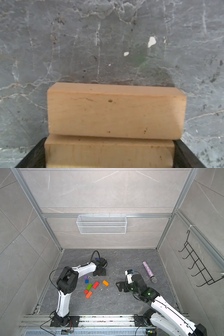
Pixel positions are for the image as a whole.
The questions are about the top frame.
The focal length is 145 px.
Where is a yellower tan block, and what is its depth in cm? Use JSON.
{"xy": [108, 160], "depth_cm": 8.1}
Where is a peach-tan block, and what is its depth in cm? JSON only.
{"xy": [116, 112], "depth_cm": 7.8}
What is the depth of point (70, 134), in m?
0.08
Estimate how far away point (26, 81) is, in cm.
9.1
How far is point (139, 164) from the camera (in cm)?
8.2
